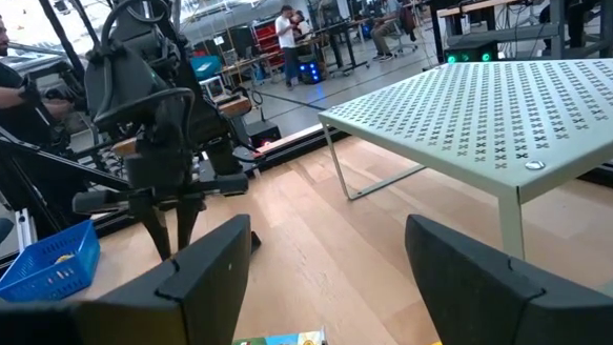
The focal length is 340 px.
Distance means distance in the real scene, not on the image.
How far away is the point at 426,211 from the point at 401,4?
4.688 metres

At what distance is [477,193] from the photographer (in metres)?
0.428

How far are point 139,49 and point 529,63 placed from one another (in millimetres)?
408

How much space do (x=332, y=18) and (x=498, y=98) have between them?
177.21 inches

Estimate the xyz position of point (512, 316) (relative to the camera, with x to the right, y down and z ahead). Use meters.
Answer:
(0.037, 0.026, 0.062)

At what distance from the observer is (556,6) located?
2604 mm

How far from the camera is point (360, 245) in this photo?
40.0 centimetres

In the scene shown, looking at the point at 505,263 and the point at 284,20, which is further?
the point at 284,20

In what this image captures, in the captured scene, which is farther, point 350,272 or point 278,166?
point 278,166

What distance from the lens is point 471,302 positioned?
7.3cm

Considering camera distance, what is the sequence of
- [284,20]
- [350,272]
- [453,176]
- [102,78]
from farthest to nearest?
[284,20] → [350,272] → [102,78] → [453,176]

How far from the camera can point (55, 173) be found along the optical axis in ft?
2.054

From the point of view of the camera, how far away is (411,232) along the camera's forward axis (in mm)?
102

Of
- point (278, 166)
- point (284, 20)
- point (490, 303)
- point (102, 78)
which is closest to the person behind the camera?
point (490, 303)

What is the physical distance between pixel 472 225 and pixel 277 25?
430.0 cm

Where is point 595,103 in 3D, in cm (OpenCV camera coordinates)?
(20.4, -4.8, 24.2)

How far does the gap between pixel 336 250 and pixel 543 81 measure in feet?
0.879

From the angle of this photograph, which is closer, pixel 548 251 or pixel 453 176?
pixel 453 176

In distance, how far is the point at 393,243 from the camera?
1.265 feet

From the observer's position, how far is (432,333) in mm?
269

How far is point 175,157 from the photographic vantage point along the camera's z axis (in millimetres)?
332

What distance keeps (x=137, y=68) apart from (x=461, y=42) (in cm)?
367.0

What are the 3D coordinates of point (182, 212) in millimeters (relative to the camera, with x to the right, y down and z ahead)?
(-135, 44, 368)
